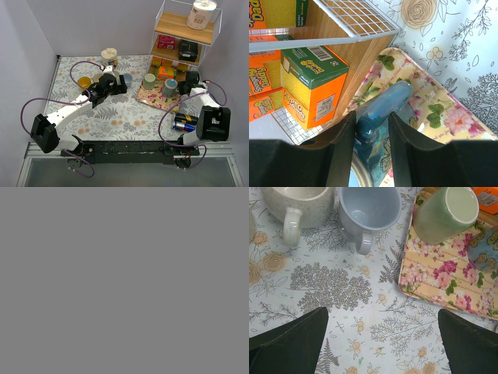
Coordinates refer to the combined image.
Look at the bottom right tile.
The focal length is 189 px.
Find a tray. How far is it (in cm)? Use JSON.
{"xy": [450, 288], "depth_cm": 39.4}
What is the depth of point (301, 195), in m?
0.298
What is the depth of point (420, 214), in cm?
34.5
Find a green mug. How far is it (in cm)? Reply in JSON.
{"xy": [445, 206], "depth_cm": 29.3}
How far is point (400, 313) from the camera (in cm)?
35.2
